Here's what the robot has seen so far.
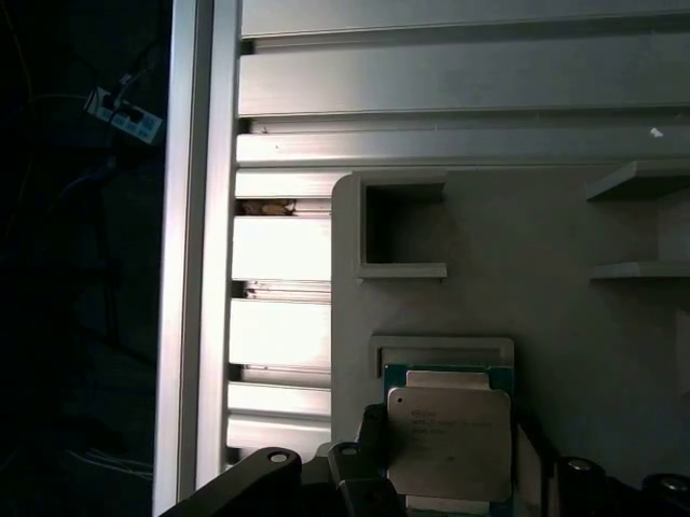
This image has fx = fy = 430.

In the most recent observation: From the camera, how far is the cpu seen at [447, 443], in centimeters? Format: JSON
{"answer_cm": 13.0}
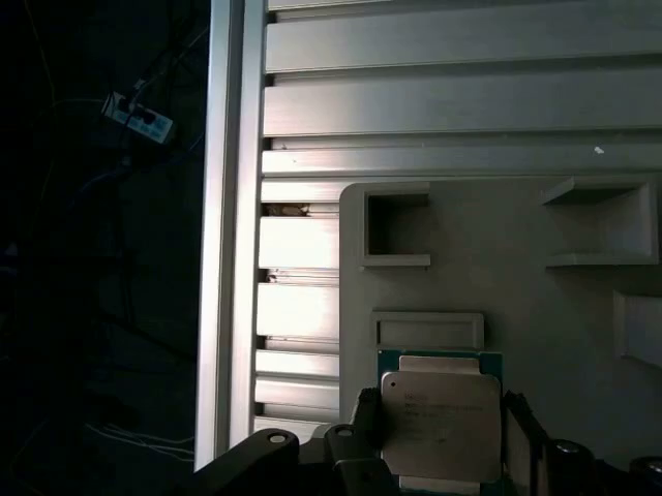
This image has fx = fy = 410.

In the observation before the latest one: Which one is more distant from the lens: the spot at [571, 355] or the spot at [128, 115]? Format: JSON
{"answer": "spot at [128, 115]"}
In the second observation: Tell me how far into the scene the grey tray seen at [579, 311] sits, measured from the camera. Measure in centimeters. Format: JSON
{"answer_cm": 20.1}
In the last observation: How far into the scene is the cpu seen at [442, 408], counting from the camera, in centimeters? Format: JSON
{"answer_cm": 13.4}
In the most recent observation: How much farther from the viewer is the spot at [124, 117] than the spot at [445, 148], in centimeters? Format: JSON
{"answer_cm": 98.5}
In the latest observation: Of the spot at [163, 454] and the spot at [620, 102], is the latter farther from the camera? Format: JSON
{"answer": false}
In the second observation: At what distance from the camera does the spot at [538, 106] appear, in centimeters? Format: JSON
{"answer_cm": 21.4}
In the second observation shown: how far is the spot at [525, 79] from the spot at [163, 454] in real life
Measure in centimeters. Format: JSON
{"answer_cm": 125.2}
